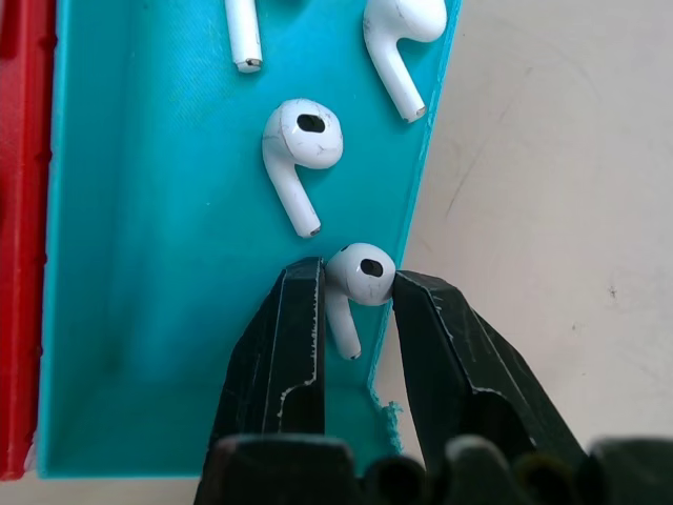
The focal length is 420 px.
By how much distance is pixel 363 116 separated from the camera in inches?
4.13

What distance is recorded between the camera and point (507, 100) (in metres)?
0.121

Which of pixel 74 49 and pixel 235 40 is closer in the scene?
pixel 74 49

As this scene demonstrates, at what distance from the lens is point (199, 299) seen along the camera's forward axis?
0.106 m

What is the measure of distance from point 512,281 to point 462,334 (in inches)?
3.02

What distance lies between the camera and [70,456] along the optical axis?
8.7 cm

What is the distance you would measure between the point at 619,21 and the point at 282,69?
10.7 cm

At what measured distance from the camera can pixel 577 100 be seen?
12.8cm

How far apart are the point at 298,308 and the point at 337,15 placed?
0.071 meters

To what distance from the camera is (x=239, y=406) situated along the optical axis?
60mm

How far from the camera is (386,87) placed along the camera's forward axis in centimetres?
10.3

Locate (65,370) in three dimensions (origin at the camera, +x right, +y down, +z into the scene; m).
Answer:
(-0.056, 0.025, 0.086)

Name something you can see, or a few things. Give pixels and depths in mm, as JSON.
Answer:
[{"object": "blue tray", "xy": [300, 147], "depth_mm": 93}]

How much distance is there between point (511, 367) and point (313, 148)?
0.060 metres

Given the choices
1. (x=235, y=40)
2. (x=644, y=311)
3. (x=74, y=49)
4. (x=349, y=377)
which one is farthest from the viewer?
(x=644, y=311)

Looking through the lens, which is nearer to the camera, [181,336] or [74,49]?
[74,49]

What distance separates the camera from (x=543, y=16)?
118 millimetres

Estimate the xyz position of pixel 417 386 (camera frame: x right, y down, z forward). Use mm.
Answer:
(16, 26, 79)
